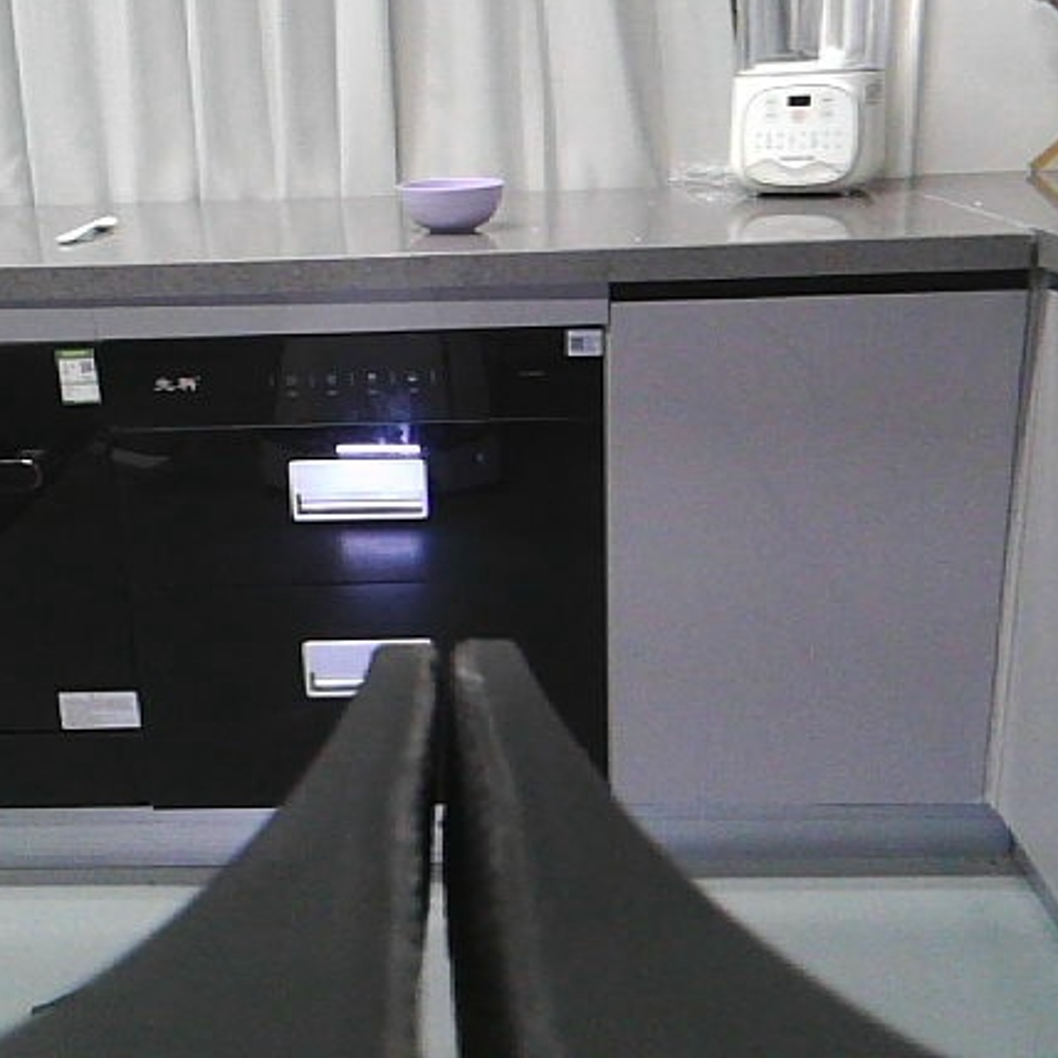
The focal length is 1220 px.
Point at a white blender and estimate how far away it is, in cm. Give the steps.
Pixel: (809, 82)
Edges: (740, 55), (883, 55)
Size in pixels = 883 − 740 = 143 px
Physical size ≈ 19.2 cm
Depth = focal length × physical size ÷ size in pixels = 1220 × 19.2 ÷ 143 = 163.8 cm
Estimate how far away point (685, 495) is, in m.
1.405
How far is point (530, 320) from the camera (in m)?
1.343
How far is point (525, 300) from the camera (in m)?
1.339
